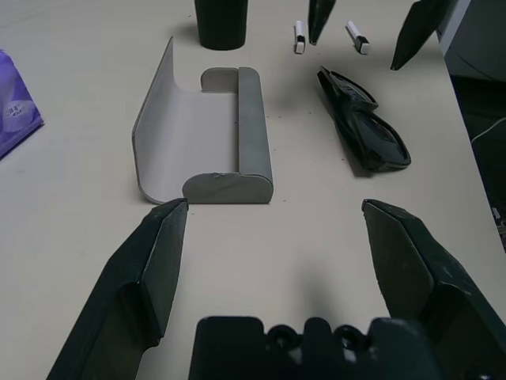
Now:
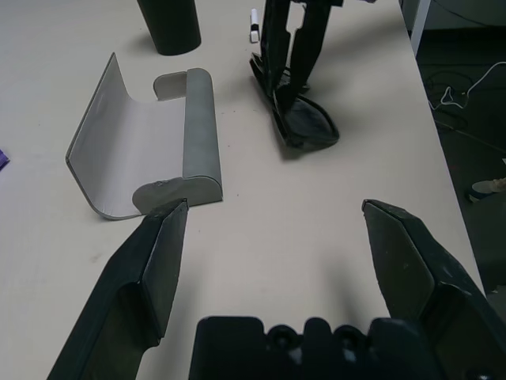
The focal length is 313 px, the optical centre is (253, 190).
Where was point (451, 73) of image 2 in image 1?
hidden
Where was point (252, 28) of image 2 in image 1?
[298, 39]
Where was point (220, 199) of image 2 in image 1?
[267, 202]
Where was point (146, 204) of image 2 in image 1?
[195, 194]
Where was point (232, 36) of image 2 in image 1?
[276, 42]
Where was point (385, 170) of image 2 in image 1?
[432, 200]
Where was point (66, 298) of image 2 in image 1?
hidden
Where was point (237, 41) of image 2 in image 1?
[281, 48]
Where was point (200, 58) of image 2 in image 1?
[244, 58]
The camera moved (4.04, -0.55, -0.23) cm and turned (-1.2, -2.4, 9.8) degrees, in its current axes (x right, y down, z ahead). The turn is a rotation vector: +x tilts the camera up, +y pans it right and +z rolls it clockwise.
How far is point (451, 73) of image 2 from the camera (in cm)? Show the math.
Match in image 1: hidden, so can't triangulate
Estimated depth ≈ 163.5 cm
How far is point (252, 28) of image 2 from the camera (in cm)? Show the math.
Match in image 1: (298, 39)
Lens distortion: small
With the camera's turn undone = (298, 39) rotated by (1.2, 2.4, -9.8) degrees = (285, 23)
Parallax in x = 285 - 252 = 33 px
Pixels from centre = 285 - 253 = 32 px
Depth = (focal length × move right - pixels from centre × move ahead) / parallax = (313 × 4.04 - 32 × (-0.23)) / 33 = (1264.52 - (-7.36)) / 33 = 1271.88 / 33 = 38.5 cm
